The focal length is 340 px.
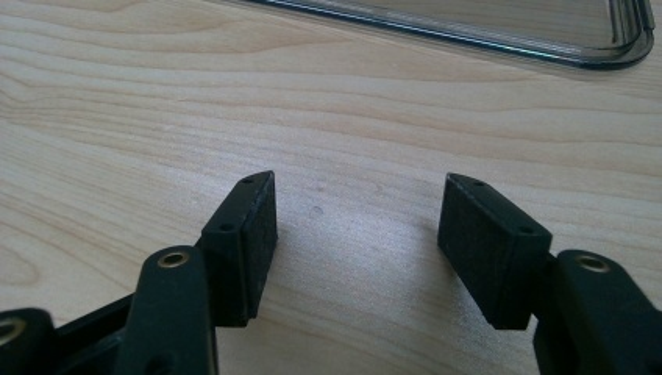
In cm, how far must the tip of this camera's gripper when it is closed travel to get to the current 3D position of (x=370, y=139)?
2.8

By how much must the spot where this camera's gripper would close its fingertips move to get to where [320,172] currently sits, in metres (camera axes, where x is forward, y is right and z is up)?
(0.006, -0.012, 0.012)

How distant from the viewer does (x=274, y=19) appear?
6.33 inches

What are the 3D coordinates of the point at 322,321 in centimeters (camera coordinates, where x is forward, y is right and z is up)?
(9.5, -0.2, -3.7)

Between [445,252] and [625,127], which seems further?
[625,127]

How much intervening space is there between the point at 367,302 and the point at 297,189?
0.140ft

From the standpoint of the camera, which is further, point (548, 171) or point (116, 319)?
point (548, 171)

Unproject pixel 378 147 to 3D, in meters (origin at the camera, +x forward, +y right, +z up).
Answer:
(0.124, 0.018, 0.014)

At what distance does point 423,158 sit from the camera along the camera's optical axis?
0.122 meters

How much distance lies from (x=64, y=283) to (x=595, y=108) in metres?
0.196

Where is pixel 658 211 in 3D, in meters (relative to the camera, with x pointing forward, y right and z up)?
(0.112, 0.108, -0.008)

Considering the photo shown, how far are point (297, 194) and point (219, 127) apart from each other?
0.042 m

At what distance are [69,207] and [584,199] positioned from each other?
0.566 feet

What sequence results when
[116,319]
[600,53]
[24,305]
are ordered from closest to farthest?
[116,319] < [24,305] < [600,53]

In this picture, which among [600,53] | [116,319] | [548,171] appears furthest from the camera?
[600,53]

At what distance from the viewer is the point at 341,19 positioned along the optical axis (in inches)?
6.34

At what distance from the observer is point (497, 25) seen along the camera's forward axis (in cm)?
15.7

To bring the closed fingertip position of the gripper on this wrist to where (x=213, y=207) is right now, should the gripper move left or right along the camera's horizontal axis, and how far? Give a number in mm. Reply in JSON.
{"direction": "left", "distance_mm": 48}

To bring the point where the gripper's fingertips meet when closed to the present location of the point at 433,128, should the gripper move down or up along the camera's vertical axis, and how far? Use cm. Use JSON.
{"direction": "up", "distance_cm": 2.9}

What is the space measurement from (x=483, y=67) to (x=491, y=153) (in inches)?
1.78

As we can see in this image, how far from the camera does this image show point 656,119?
0.430 ft

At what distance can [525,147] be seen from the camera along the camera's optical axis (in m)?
0.124

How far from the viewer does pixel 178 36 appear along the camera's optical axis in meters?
0.155

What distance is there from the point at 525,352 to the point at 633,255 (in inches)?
1.94

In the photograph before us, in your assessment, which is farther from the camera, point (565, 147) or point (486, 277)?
point (565, 147)

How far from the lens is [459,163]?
0.396 feet

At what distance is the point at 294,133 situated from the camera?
127 mm
